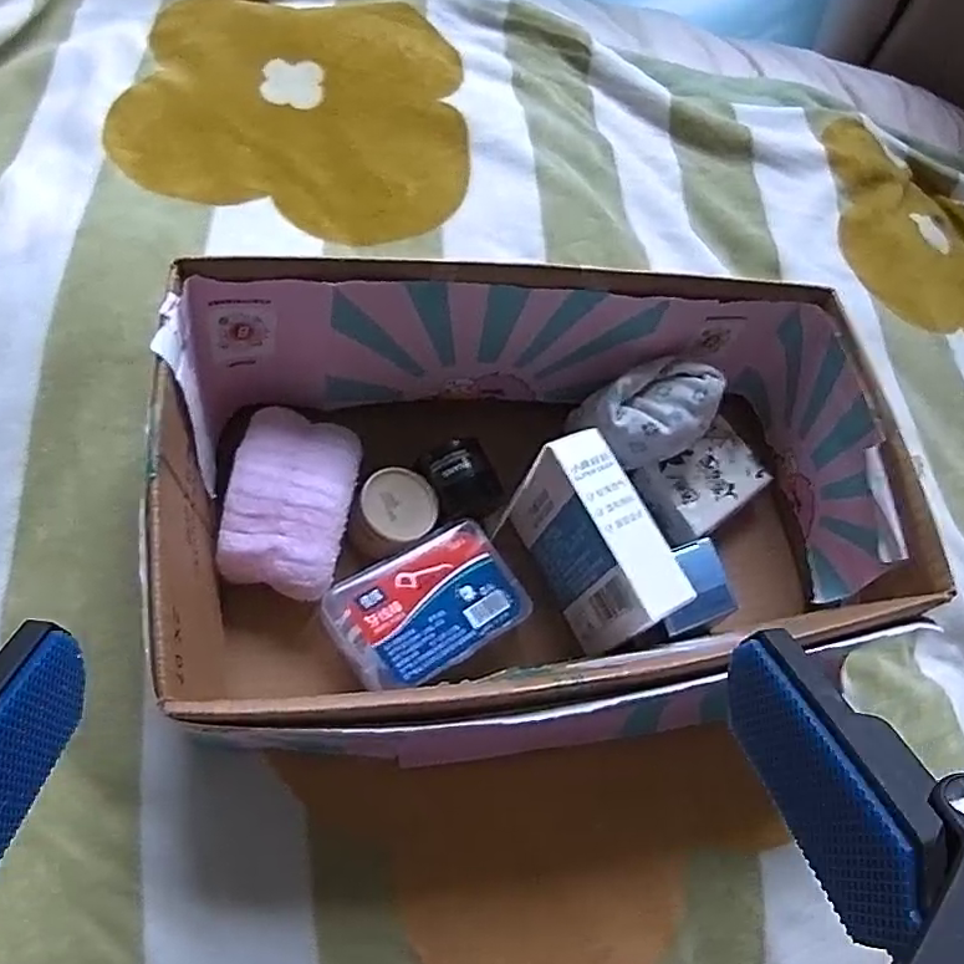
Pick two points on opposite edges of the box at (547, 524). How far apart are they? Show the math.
Actual span ~ 20.0 cm
Edge pixels: (542, 745), (555, 267)
Span in the image = sqrt((555 - 542)**2 + (745 - 267)**2) = 478 px
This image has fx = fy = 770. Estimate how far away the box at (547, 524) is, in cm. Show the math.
Distance from the camera = focal length * actual span / span in the image = 770 * 20.0 / 478 = 32.2 cm
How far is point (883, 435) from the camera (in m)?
0.311
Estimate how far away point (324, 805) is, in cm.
28.8
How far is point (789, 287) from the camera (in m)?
0.345
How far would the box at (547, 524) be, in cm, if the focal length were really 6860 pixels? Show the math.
Distance from the camera = focal length * actual span / span in the image = 6860 * 20.0 / 478 = 287.0 cm
